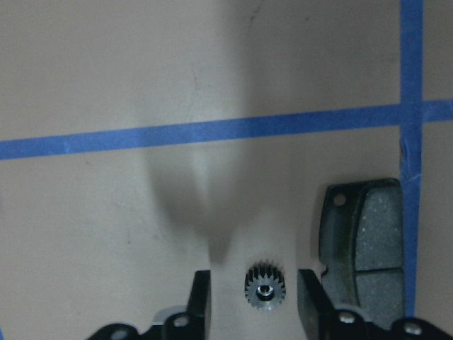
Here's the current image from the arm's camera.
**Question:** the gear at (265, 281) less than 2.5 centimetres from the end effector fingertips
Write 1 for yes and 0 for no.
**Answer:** 1

